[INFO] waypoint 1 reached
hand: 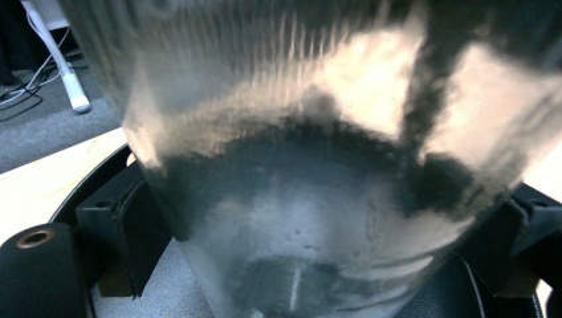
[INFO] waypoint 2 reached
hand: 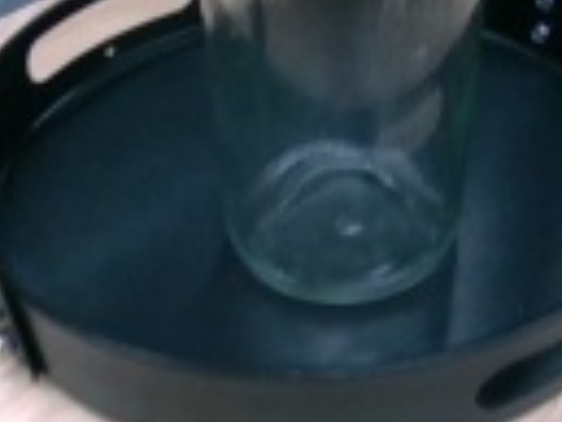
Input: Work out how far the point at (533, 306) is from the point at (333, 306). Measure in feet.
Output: around 0.2 feet
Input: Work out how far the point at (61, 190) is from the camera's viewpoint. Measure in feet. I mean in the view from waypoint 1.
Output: around 0.7 feet
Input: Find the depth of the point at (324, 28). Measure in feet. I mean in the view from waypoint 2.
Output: around 0.8 feet
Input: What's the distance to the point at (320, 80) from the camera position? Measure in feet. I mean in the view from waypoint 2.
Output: around 0.9 feet
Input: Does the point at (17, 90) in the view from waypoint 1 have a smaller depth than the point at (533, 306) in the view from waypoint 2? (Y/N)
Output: N
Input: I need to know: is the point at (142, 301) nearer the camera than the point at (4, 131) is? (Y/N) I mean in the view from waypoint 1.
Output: Y
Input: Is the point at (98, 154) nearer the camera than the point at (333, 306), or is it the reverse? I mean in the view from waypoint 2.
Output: the point at (333, 306)
